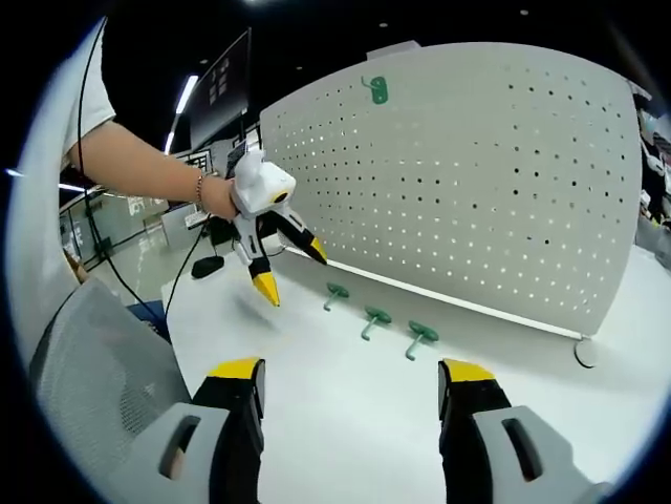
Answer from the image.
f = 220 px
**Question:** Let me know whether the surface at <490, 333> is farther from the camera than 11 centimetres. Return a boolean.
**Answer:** true

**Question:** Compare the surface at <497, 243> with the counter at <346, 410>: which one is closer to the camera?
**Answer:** the counter at <346, 410>

